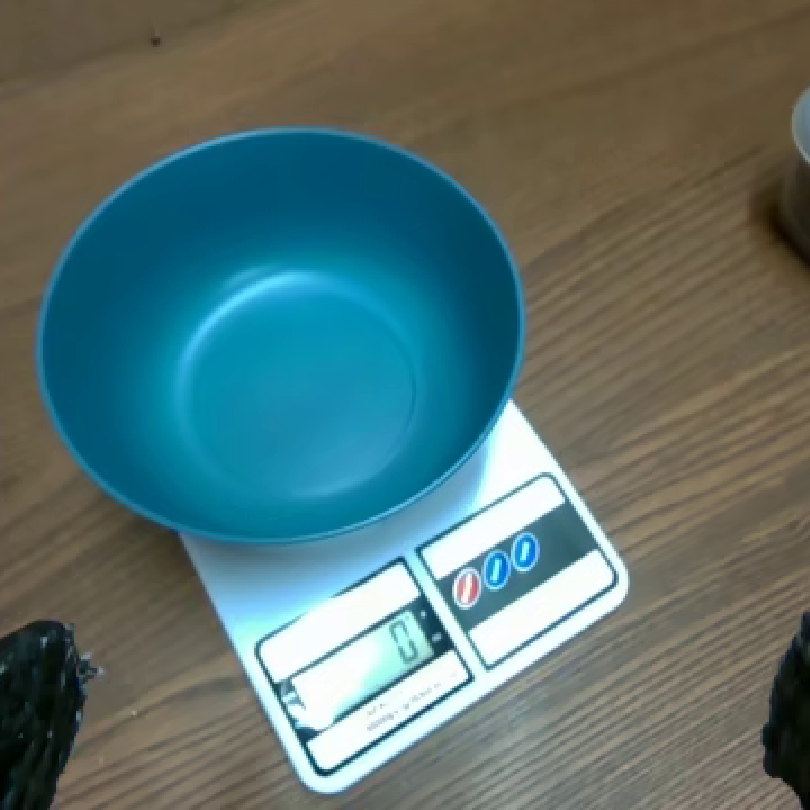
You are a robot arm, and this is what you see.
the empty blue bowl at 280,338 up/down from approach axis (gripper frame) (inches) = down: 1.6
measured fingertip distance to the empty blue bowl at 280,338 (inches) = 9.5
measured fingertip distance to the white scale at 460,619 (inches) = 8.0
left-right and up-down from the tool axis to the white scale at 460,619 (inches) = right: 0.4 / down: 5.2
